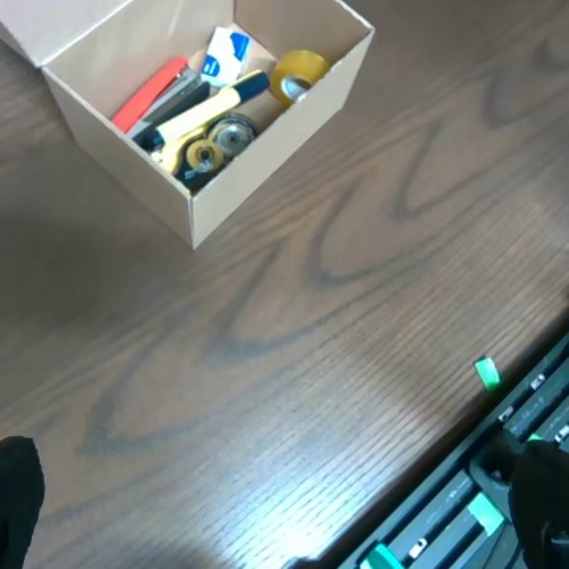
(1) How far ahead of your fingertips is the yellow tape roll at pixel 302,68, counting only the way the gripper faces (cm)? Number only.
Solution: 37.3
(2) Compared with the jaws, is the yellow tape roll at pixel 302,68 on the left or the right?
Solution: right
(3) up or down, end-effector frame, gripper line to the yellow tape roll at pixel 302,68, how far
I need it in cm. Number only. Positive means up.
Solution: 4.8
